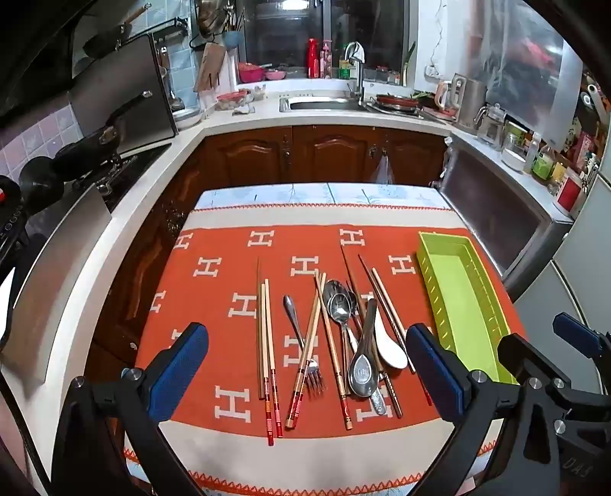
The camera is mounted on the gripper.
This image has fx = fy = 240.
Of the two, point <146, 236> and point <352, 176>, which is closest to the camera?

point <146, 236>

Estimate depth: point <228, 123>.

approx. 76.3 cm

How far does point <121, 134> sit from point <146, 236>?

approx. 36.5 cm

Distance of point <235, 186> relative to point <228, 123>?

approx. 28.9 cm

